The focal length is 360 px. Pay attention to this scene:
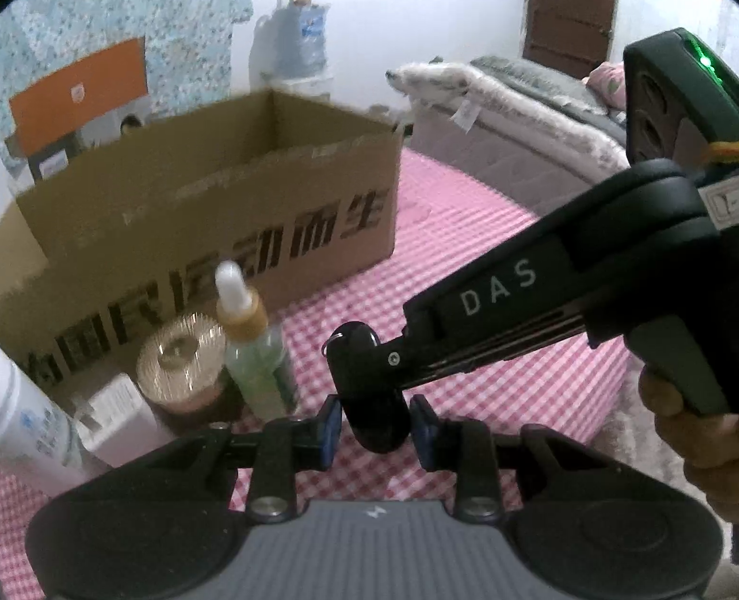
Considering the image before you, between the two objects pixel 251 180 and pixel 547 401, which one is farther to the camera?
pixel 547 401

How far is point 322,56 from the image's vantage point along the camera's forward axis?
1.421 meters

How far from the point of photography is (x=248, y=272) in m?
0.207

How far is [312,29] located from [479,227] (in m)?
1.559

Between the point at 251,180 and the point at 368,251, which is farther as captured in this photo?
the point at 368,251

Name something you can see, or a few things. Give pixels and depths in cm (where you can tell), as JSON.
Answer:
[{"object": "ribbed gold lid", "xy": [179, 358], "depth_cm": 17.2}, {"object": "white bottle", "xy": [24, 418]}, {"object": "cardboard box", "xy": [219, 222], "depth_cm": 17.3}, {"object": "black key fob", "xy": [367, 384], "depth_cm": 12.1}, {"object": "dropper bottle", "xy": [250, 356], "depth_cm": 15.1}, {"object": "white plug adapter", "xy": [117, 423], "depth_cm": 13.8}]

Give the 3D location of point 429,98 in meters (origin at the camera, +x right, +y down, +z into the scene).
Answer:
(0.129, -0.444, 0.684)

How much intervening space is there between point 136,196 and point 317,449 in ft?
1.176

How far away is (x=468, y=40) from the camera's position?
192.9 cm

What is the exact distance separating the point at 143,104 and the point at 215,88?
28.53 inches

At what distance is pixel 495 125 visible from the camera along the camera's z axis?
594 millimetres

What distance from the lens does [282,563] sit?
43mm

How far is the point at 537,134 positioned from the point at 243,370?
0.612m

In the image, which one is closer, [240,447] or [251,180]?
[240,447]

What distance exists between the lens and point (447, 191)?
378 millimetres

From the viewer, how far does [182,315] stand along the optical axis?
19.2 cm

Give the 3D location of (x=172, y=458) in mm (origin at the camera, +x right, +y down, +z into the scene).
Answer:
(-50, 39, 73)

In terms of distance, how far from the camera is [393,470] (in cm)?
17.4
